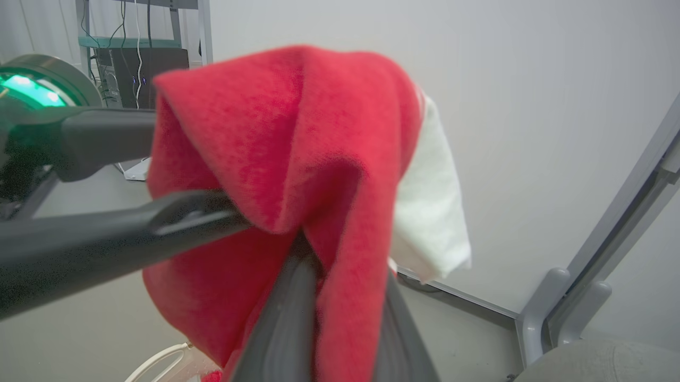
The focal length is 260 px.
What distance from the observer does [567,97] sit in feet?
1.398

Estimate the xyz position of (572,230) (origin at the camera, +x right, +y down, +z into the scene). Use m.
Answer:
(0.468, 0.082, 0.498)

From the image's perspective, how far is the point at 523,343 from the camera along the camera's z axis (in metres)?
0.565

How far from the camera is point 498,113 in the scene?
18.88 inches

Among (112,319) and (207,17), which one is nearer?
(112,319)

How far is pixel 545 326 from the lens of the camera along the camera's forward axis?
23.43 inches

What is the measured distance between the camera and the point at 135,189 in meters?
1.028

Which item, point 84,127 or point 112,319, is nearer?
point 84,127

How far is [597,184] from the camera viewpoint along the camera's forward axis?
0.453 m

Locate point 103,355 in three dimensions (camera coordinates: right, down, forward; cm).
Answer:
(-48.1, 34.2, 50.2)

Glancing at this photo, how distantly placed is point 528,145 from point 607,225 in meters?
0.219

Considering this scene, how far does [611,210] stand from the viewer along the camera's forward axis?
1.504 feet

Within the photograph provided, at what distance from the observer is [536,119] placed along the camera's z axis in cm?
45.7

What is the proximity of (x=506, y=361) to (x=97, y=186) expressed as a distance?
4.893 ft

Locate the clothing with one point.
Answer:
[276,138]

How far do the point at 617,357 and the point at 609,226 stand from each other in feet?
1.011

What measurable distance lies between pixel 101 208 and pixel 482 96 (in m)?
1.219

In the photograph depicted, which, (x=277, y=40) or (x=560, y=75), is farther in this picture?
(x=277, y=40)
